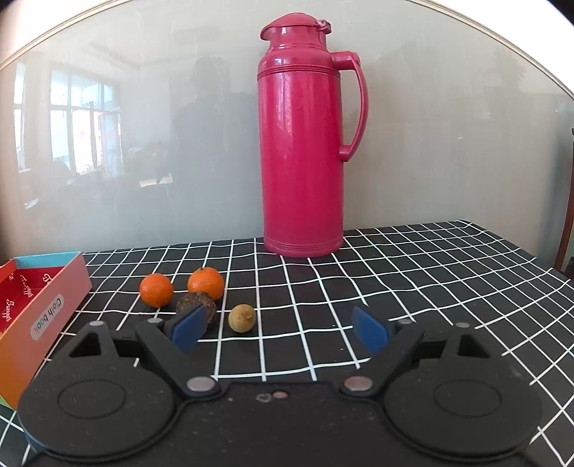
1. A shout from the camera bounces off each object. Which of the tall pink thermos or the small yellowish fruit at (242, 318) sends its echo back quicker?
The small yellowish fruit
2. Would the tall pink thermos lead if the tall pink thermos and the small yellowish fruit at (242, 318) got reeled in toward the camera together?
No
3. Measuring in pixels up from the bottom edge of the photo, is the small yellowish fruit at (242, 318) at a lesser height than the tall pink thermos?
Yes
